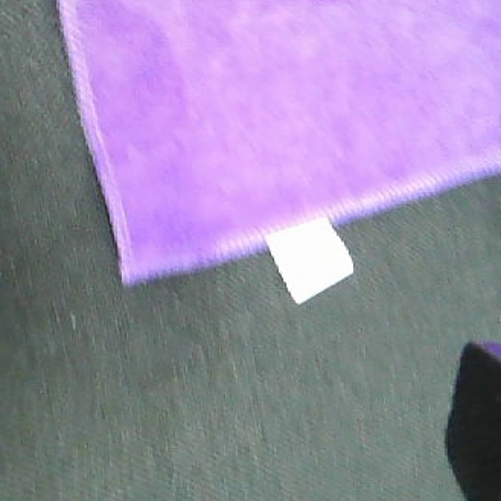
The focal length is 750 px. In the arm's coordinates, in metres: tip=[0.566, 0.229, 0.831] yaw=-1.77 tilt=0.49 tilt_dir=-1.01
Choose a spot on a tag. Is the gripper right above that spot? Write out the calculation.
Tag: at (311, 261)
Where the gripper would land: (14, 296)
Gap right in the picture ≈ 0.106 m
Gap up in the picture ≈ 0.007 m
Picture right, in the arm's axes = (cos(yaw), sin(yaw)) = (cos(-1.77), sin(-1.77)) = (-0.198, -0.980)
Picture up, in the arm's axes = (-sin(yaw), cos(yaw)) = (0.980, -0.198)
Move = gap right × picture right + gap up × picture up = 0.106 × (-0.198, -0.980) + 0.007 × (0.980, -0.198) = (-0.014, -0.105) m
Goal = tip + move = (0.566, 0.229) + (-0.014, -0.105) = (0.552, 0.124) m
Length of the move = √((-0.014)² + (-0.105)²) = 0.106 m
Lined up (within 0.02 m)? 0.106 ≥ 0.02, so no
